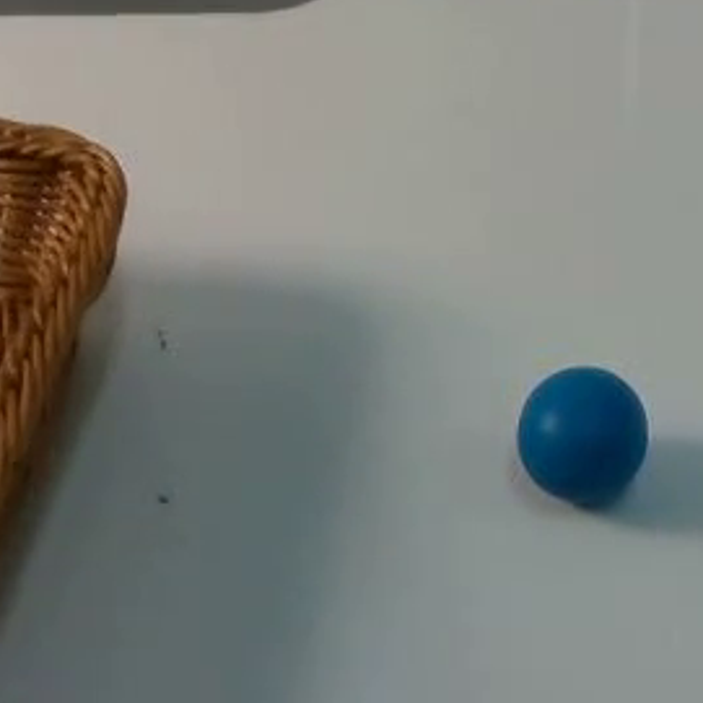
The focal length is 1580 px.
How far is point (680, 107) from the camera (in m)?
0.639
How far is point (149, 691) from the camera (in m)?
0.453
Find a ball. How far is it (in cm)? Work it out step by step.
Location: (579, 434)
Edges: (551, 497), (613, 374)
Apparent span = sqrt((613 - 551)^2 + (497 - 374)^2) = 138 px
True span ≈ 4.2 cm
Distance = focal length * true span / apparent span = 1580 * 4.2 / 138 = 48.1 cm
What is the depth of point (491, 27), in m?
0.672
